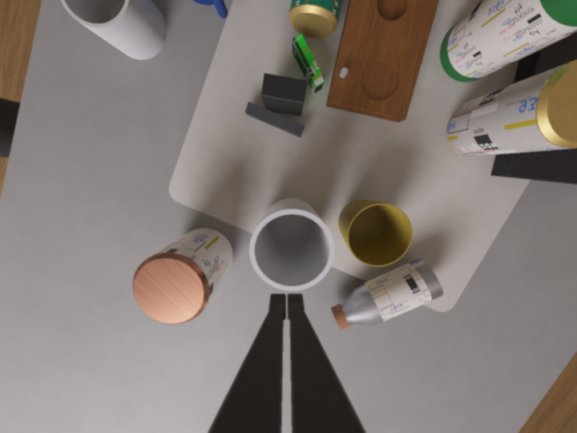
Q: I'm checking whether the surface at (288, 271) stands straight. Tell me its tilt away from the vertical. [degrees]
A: 1
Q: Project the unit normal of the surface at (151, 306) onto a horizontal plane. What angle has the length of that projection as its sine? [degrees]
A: 0
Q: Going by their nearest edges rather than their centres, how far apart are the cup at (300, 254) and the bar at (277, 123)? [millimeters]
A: 76
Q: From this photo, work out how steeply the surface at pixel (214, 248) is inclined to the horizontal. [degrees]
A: 90
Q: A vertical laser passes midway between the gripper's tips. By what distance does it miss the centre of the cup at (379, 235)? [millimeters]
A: 96
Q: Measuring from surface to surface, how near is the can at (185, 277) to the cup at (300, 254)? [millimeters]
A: 47
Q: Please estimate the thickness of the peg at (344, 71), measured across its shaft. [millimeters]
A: 7
